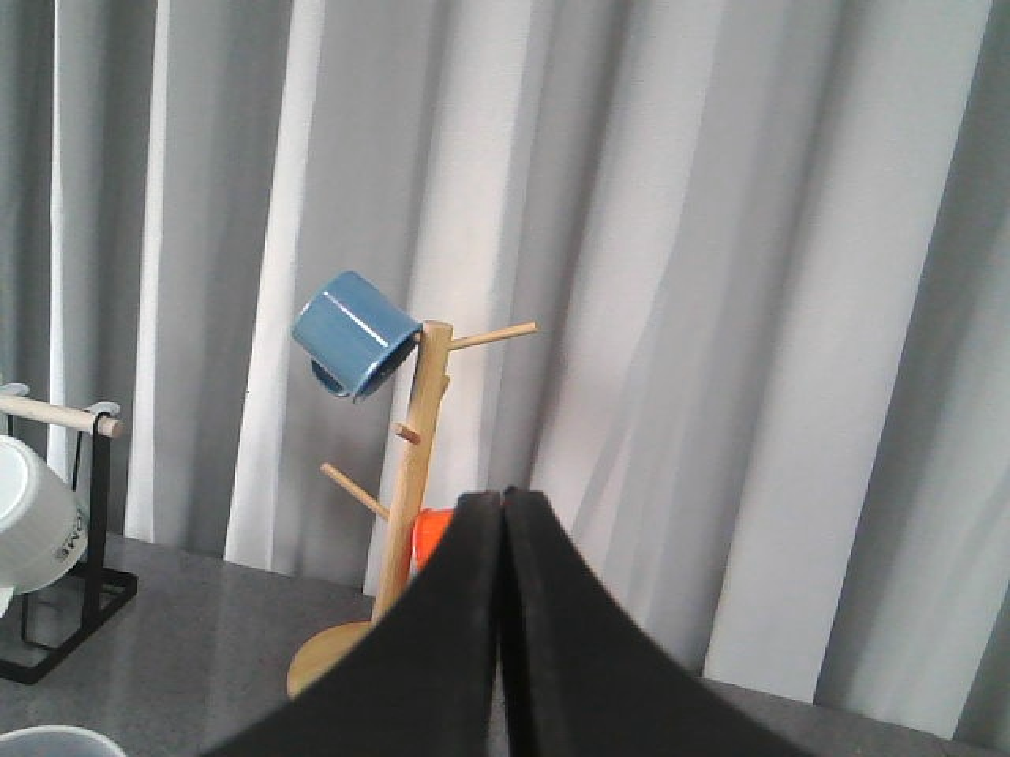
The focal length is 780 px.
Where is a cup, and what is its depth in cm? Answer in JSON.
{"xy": [355, 335], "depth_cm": 53.1}
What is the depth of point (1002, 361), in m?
0.59
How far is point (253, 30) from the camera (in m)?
0.65
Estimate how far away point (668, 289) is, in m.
0.61
